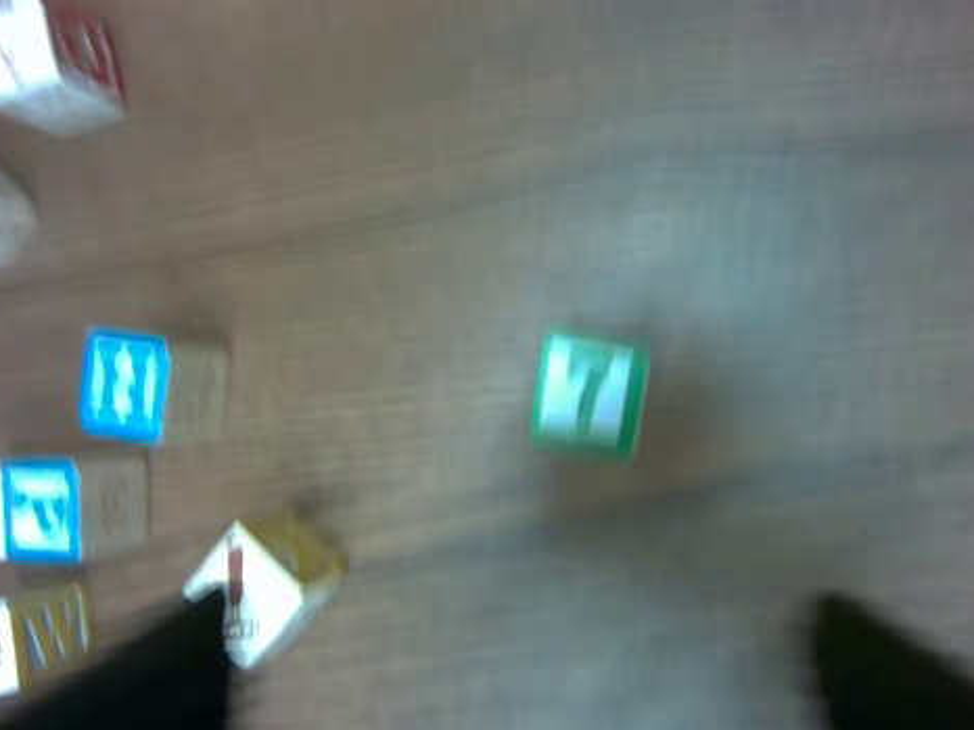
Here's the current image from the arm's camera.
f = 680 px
**Question:** Tell me the horizontal and vertical moves to align the end effector with the white cube located at (40, 44).
(A) left 0.165m, down 0.078m
(B) right 0.165m, up 0.078m
(C) left 0.165m, up 0.078m
(D) right 0.165m, down 0.078m
**Answer:** (C)

**Question:** Guess how far the green-lettered cube located at (594, 369) is from the lens.
(A) 0.609m
(B) 0.181m
(C) 0.332m
**Answer:** (B)

**Question:** Within 0.027m, is the end effector aimed at the green-lettered cube located at (594, 369)?
(A) Yes
(B) No
**Answer:** (A)

